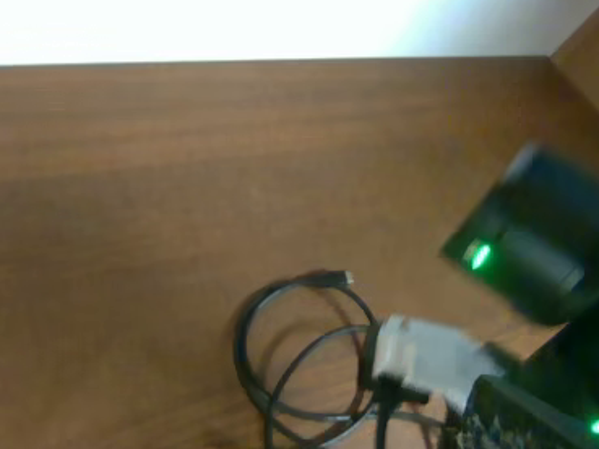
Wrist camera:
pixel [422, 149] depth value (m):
0.703
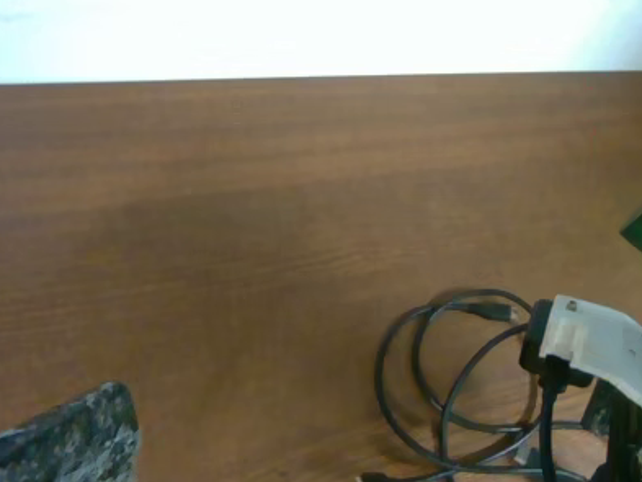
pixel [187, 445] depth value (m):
0.380
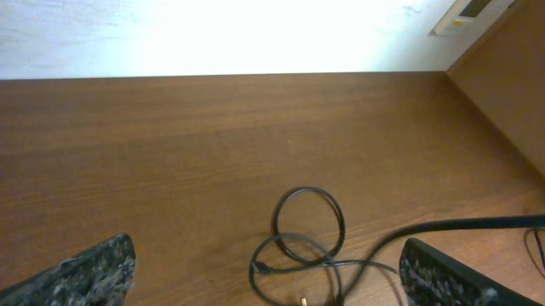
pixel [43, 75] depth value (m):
0.463
